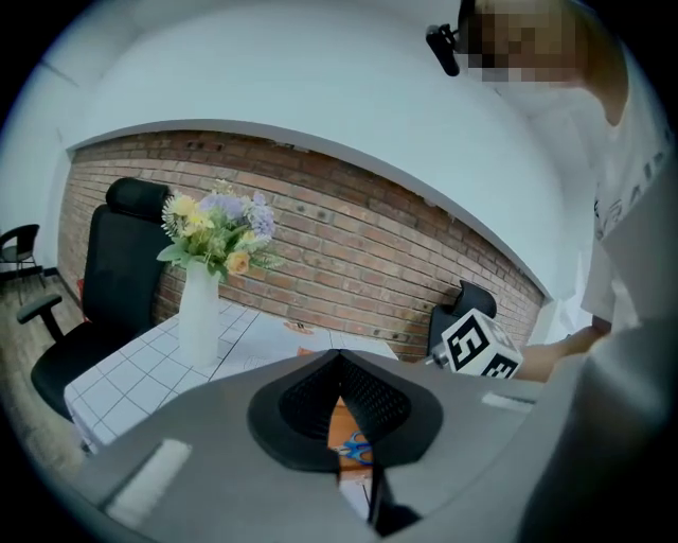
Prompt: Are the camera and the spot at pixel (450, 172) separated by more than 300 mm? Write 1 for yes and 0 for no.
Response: 1

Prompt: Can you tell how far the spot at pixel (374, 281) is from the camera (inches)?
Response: 26.5 in.

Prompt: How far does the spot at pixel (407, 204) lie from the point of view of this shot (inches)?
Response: 25.6 in.

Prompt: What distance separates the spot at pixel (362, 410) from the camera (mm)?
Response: 75 mm.

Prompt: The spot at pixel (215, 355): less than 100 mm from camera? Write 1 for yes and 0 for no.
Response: 0

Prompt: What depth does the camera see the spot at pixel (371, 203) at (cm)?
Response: 62.8 cm.

